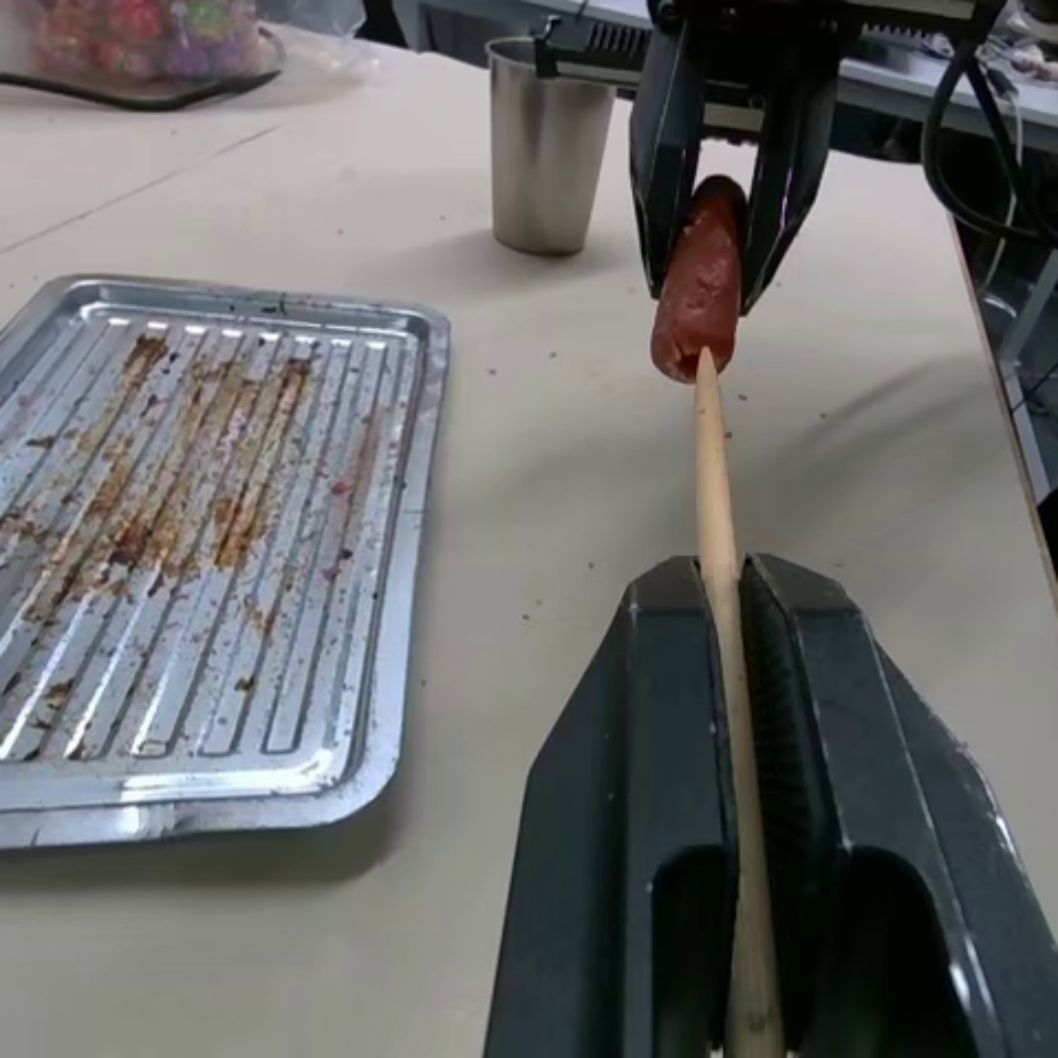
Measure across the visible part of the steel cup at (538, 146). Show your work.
Actual span ≈ 5.3 cm
Endpoints: (489, 148), (604, 144)
Span in the image = √((604 - 489)² + (148 - 144)²) = 115 px
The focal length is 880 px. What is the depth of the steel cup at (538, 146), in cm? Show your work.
Depth = focal length · actual span / span in the image = 880 · 5.3 / 115 = 40.6 cm
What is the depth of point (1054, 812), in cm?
21.7
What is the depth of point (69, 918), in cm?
15.9
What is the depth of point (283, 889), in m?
0.169
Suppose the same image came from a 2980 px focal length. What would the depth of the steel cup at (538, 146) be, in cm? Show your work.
Depth = focal length · actual span / span in the image = 2980 · 5.3 / 115 = 137.3 cm
